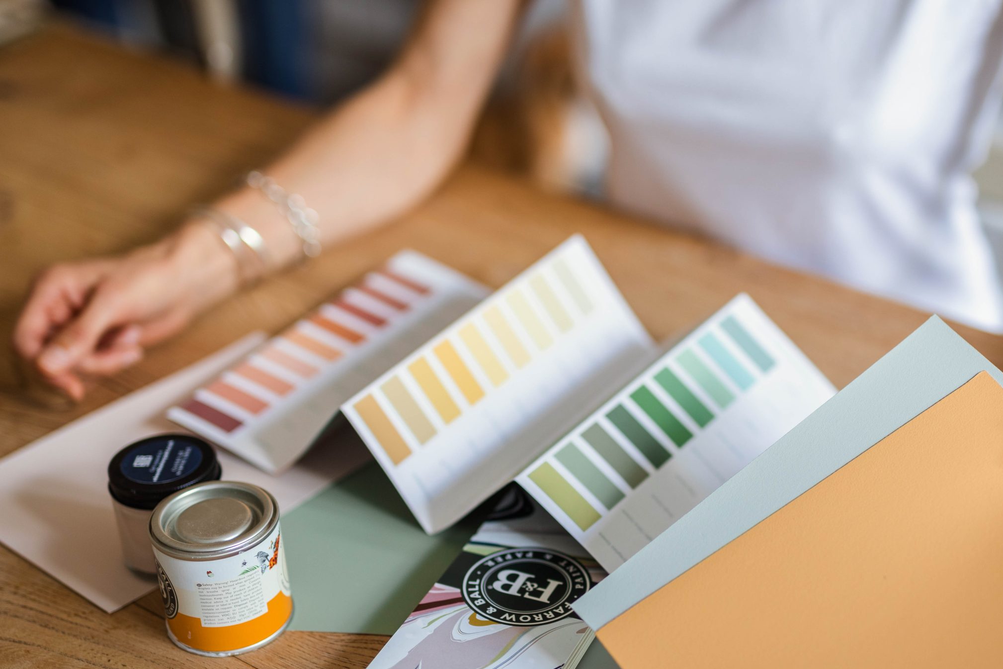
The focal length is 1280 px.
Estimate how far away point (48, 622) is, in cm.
58.6
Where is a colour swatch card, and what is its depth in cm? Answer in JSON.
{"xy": [677, 433], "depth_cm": 64.3}
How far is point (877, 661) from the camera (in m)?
0.514
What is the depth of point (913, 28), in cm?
83.5
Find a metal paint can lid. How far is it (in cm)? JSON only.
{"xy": [212, 520], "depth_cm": 54.3}
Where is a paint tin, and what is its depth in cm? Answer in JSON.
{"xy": [221, 568], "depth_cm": 53.5}
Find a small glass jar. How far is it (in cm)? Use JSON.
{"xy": [153, 486], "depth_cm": 57.3}
